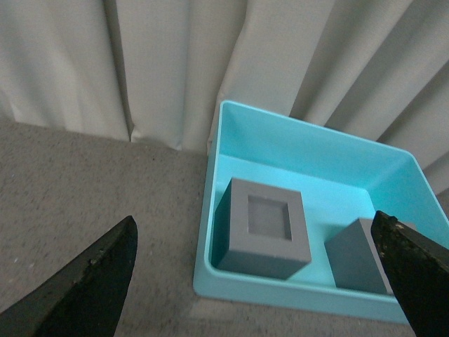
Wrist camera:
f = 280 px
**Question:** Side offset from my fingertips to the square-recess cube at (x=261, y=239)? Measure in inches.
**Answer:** Looks like 1.1 in to the right.

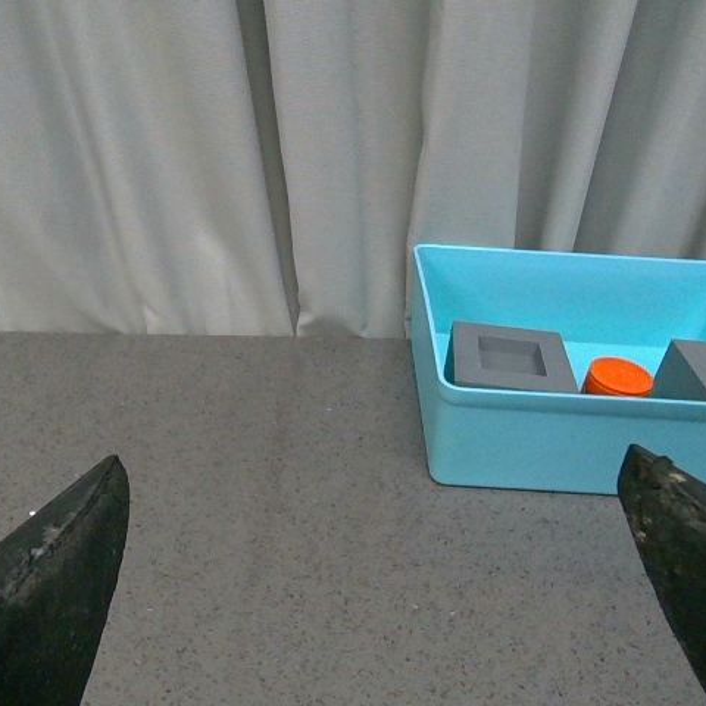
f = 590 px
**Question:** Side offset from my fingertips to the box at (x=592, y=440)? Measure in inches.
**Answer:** Looks like 7.5 in to the right.

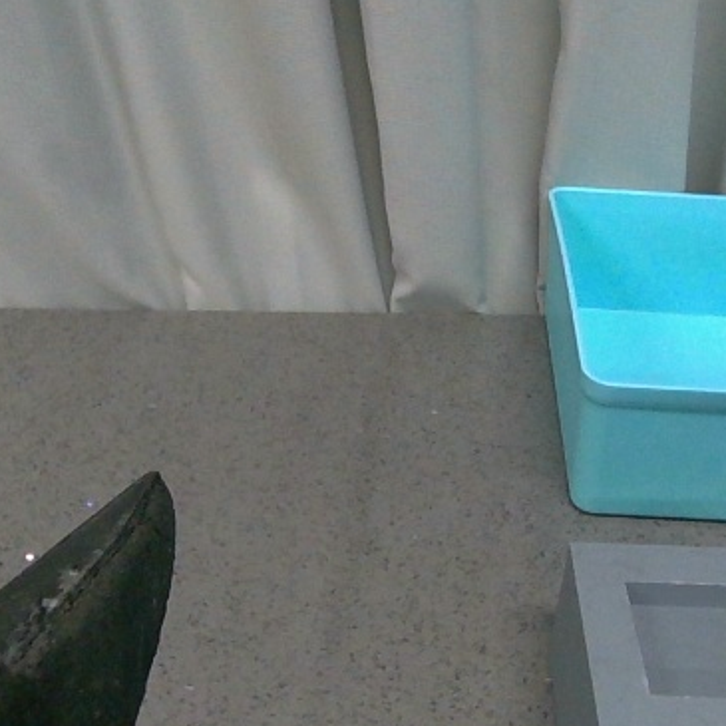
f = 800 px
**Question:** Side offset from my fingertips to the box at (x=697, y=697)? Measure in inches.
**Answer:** Looks like 3.7 in to the right.

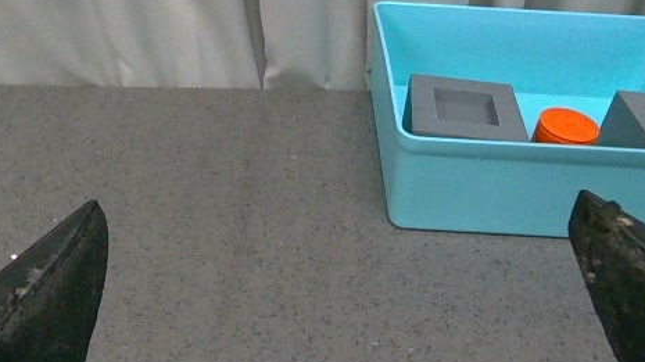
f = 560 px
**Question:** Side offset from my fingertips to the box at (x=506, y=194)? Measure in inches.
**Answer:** Looks like 6.5 in to the right.

